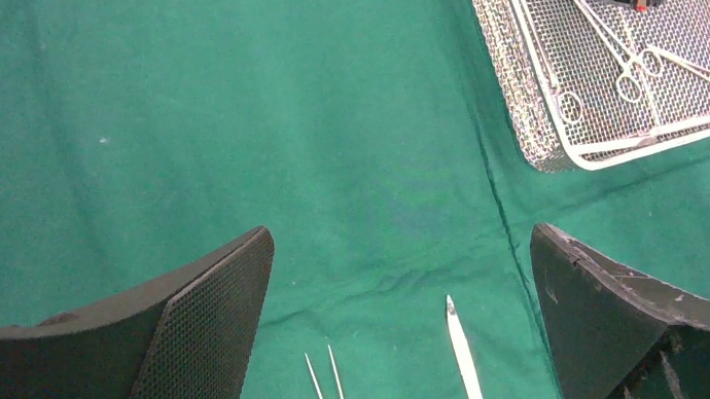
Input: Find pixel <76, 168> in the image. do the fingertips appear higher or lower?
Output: lower
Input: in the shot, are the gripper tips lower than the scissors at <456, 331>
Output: no
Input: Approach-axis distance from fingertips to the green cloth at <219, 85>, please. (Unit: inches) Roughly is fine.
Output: 8 in
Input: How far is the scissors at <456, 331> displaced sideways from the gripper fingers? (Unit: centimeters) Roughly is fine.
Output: right 4 cm
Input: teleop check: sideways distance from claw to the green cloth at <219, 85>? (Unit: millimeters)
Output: left 140 mm
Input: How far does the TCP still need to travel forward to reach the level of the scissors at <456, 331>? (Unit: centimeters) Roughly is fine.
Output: 6 cm
